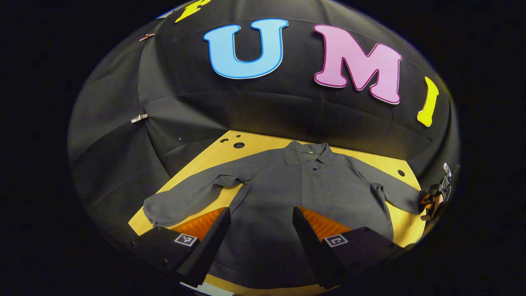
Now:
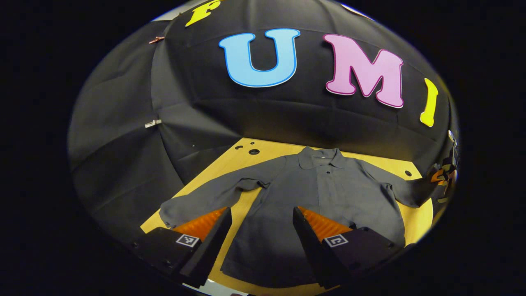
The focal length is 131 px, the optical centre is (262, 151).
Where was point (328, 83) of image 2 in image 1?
[316, 74]
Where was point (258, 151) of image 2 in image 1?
[243, 144]
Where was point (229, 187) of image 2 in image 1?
[207, 183]
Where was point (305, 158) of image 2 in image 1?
[292, 152]
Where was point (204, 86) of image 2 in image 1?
[189, 79]
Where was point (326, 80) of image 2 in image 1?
[314, 71]
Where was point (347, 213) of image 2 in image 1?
[332, 214]
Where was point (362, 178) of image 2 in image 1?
[351, 176]
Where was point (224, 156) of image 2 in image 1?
[208, 149]
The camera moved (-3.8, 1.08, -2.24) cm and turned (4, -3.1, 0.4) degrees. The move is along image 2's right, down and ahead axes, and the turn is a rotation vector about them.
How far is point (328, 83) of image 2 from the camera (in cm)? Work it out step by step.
In image 1: (316, 74)
Lens distortion: too large to triangulate
Estimated depth ≈ 37.9 cm
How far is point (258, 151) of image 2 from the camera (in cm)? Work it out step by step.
In image 1: (243, 144)
Lens distortion: small
Without the rotation = (243, 144) rotated by (-4, 3.1, -0.4) degrees = (250, 153)
Shift in x = 250 - 258 = -8 px, too small to triangulate
Estimated depth ≈ 65.3 cm
